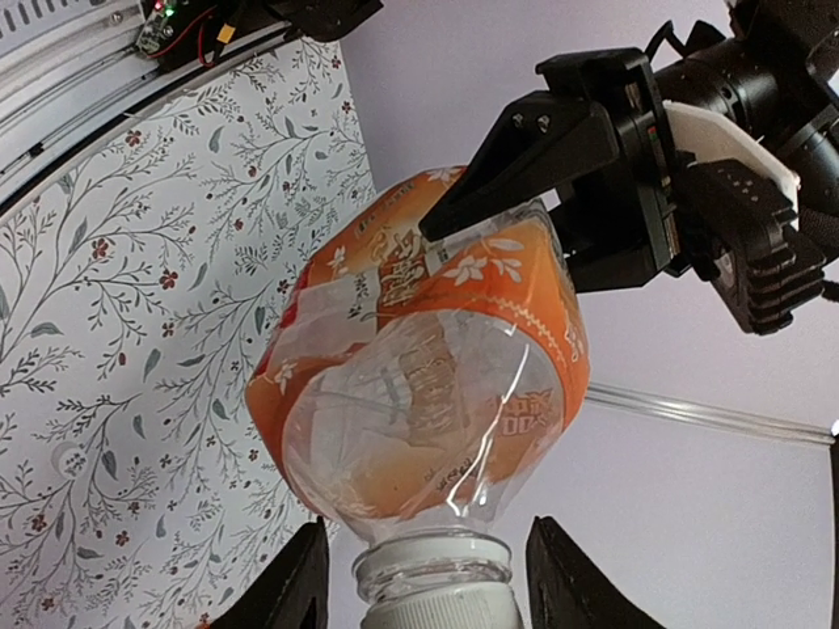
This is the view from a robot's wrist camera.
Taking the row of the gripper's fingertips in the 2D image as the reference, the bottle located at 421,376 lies above it.
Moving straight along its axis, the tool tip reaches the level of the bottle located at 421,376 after 1.7 cm.
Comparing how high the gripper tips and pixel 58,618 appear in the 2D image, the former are higher.
